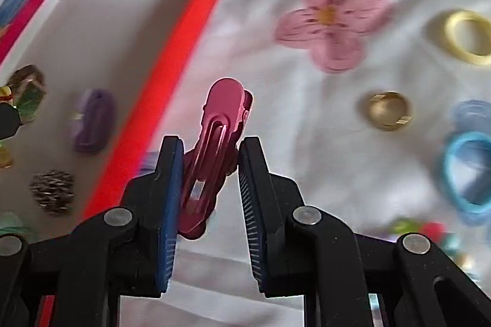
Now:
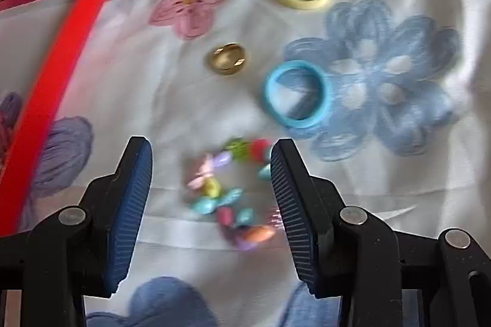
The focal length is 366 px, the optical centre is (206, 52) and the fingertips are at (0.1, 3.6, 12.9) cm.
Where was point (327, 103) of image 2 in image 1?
out of view
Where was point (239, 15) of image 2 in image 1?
[397, 54]
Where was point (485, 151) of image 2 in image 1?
out of view
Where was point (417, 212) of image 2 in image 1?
out of view
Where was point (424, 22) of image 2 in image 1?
out of view
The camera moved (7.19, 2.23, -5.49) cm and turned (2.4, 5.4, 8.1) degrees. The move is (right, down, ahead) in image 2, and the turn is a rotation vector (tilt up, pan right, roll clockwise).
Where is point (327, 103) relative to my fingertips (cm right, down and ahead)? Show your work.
Same point in image 1: out of view, so can't triangulate
Estimated depth ≈ 18.7 cm
Right of the camera ≈ 6.5 cm
Down from the camera ≈ 2.7 cm
Offset = (right, down, depth) − fingertips = (6.5, 2.7, 18.7) − (0.1, 3.6, 12.9) = (6.4, -0.9, 5.8) cm
Between the fingers? no
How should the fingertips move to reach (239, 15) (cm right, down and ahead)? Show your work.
Same point in image 1: (397, 54)
Lens distortion: too large to triangulate
Estimated depth ≈ 26.5 cm
Right of the camera = (x − centre x) × depth / focal length = (239 − 206) × 26.5 / 366 = 2.4 cm
Down from the camera = (y − centre y) × depth / focal length = (15 − 52) × 26.5 / 366 = -2.7 cm
Offset = (right, down, depth) − fingertips = (2.4, -2.7, 26.5) − (0.1, 3.6, 12.9) = (2.3, -6.3, 13.6) cm
Between the fingers? no
